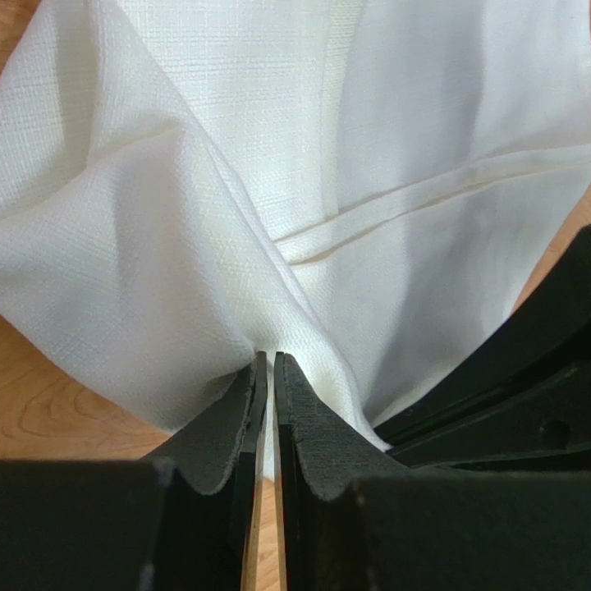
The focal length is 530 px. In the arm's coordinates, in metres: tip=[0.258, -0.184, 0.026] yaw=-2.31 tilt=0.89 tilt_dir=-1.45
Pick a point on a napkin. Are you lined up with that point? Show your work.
Napkin: at (332, 148)
Spot straight below the gripper: (231, 350)
Error right in the picture: about 0.038 m
Error up in the picture: about 0.061 m
Picture right, in the arm's axes = (cos(yaw), sin(yaw)) = (cos(-2.31), sin(-2.31)) = (-0.674, -0.739)
Picture up, in the arm's axes = (-sin(yaw), cos(yaw)) = (0.739, -0.674)
Move = error right * picture right + error up * picture up = 0.038 * (-0.674, -0.739) + 0.061 * (0.739, -0.674) = (0.019, -0.069) m
Goal = tip + move = (0.258, -0.184) + (0.019, -0.069) = (0.277, -0.253) m
Distance to move = sqrt(0.019^2 + (-0.069)^2) = 0.072 m
Lined up (within 0.02 m)? 0.072 >= 0.02, so no
